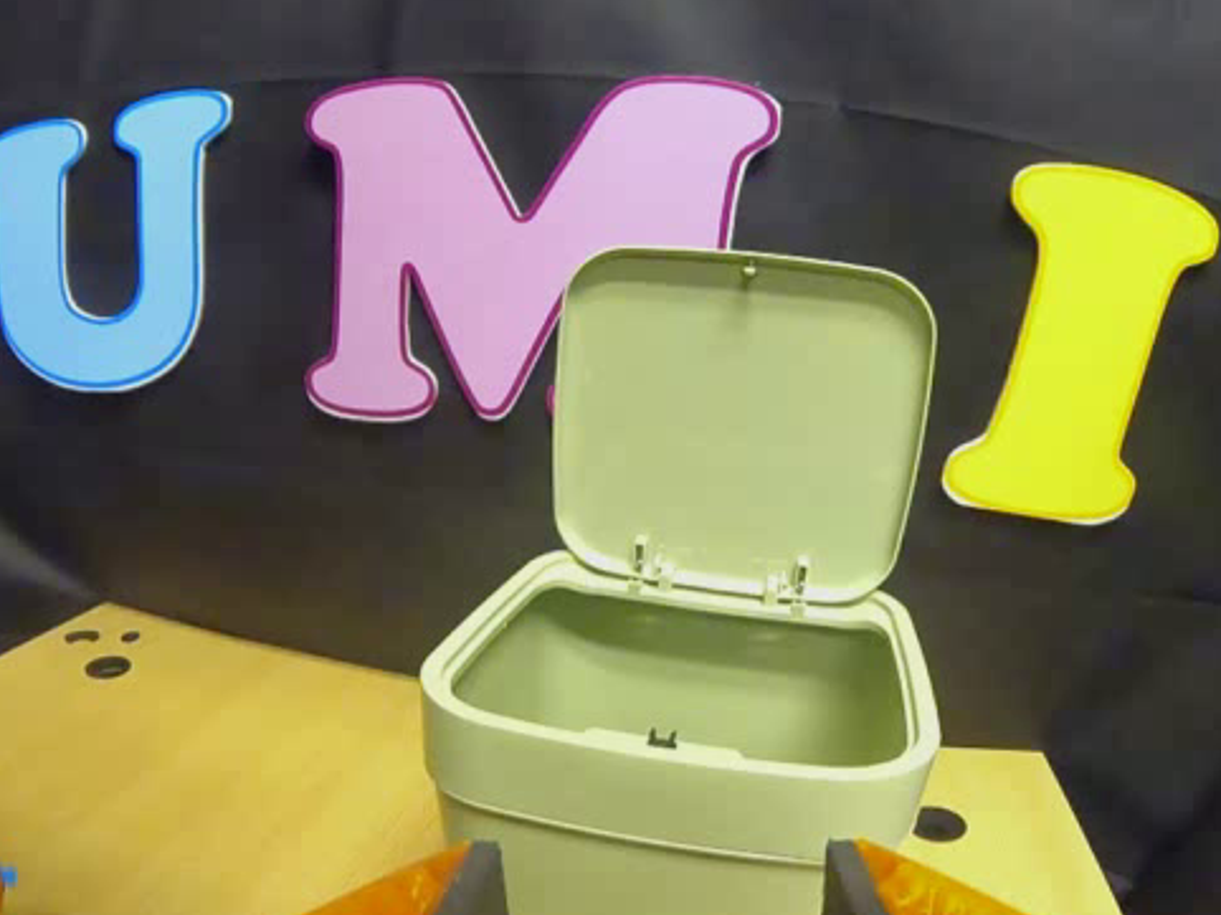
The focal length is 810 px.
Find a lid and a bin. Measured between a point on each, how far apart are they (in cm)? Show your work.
Lid: pixel (740, 424), depth ~ 42.0 cm
Bin: pixel (680, 817), depth ~ 26.6 cm
Difference across the image ~ 17.6 cm
Depth difference = 42.0 - 26.6 = 15.4 cm
Total distance = sqrt(difference across the image**2 + depth difference**2) = sqrt(17.6**2 + 15.4**2) = 23.4 cm
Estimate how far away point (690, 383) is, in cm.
41.7
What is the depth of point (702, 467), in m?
0.43
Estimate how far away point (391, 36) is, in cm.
49.0
